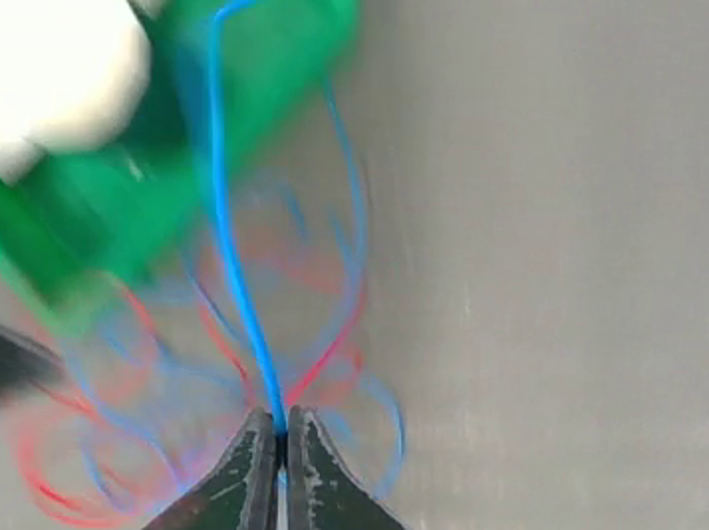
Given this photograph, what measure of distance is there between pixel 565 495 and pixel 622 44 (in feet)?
0.764

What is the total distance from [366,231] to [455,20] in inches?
4.89

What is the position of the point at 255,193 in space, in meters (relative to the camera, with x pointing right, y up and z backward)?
(-0.059, 0.042, -0.461)

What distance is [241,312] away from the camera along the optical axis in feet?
1.495

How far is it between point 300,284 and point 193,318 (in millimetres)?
71

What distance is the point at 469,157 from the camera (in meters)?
0.428

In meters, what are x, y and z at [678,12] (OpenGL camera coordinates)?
(0.162, 0.126, -0.408)

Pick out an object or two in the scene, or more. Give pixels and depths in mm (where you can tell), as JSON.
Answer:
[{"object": "blue cable", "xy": [223, 213]}, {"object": "green bin", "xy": [96, 213], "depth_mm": 486}]

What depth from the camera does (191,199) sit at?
1.341 feet

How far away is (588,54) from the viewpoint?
41.7 cm

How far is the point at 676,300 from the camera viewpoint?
1.294 ft

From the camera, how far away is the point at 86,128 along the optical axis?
0.359 m

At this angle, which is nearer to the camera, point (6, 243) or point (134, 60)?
point (134, 60)

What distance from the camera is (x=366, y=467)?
0.428 meters

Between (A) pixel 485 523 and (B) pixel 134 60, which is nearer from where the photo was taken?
(B) pixel 134 60

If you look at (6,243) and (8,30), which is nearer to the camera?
(8,30)

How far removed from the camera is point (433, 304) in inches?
16.79

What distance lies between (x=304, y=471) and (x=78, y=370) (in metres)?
0.415
